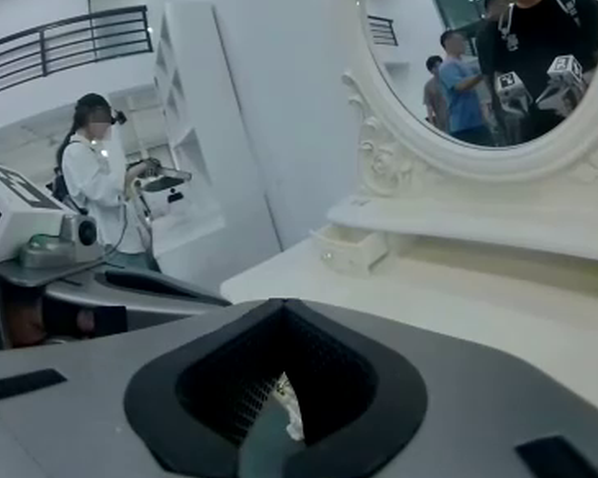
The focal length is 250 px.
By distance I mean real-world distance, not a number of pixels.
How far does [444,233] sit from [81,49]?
14.424 ft

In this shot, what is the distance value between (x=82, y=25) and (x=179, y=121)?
3302 millimetres

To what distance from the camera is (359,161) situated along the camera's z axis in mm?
602

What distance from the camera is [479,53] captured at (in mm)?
300

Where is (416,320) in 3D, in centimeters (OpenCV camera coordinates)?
(17.7, 12.9, 36.4)

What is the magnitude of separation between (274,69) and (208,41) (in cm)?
50.8

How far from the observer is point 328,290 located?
50.3 centimetres

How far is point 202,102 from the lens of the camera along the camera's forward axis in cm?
98.2

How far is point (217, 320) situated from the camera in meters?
0.099

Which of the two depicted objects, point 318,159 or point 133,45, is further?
point 133,45

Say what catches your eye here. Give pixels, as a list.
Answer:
- person (94, 166)

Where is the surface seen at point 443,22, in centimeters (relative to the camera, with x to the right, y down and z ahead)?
(28.1, -38.7, 30.9)

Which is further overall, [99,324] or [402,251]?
[402,251]

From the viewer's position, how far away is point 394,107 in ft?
1.478

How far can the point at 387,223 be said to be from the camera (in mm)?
482

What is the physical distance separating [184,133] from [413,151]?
47.27 inches

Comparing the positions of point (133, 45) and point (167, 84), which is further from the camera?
point (133, 45)

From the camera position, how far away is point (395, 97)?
18.07 inches
